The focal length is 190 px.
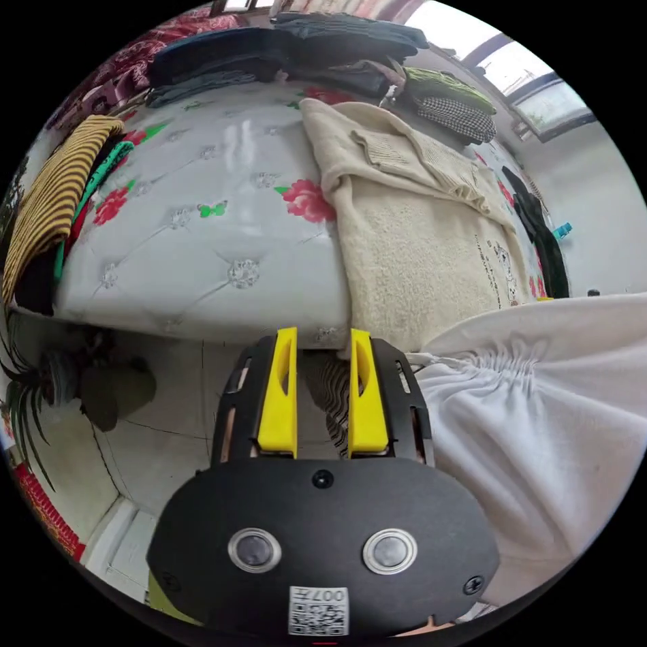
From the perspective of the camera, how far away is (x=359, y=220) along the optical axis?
23.5 centimetres

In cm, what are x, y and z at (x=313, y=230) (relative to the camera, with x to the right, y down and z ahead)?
(-1.3, -12.2, 23.6)

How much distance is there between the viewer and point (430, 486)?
40 millimetres

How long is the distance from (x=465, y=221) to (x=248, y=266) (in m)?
0.442

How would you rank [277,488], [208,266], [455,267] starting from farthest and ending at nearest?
[455,267] → [208,266] → [277,488]

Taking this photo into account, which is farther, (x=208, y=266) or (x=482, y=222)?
(x=482, y=222)

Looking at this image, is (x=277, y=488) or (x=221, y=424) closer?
(x=277, y=488)

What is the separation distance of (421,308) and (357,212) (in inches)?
6.40

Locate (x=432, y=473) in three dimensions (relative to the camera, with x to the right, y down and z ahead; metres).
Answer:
(0.035, 0.048, 0.044)

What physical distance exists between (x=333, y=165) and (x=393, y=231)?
0.427 feet

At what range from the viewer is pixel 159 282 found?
0.183m

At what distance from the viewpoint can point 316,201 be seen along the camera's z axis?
0.244 meters

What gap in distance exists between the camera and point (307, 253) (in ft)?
0.755

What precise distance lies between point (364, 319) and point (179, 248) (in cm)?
25.0

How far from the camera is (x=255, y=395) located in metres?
0.076

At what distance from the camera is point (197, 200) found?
0.201 meters

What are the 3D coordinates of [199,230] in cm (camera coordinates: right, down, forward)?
(-15.7, -11.9, 19.9)

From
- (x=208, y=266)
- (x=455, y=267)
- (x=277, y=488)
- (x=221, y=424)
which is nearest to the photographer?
(x=277, y=488)

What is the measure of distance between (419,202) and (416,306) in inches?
7.89

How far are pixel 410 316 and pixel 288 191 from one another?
0.246 m

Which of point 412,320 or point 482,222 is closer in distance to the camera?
point 412,320

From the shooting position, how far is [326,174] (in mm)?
221

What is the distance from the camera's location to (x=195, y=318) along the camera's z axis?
204mm
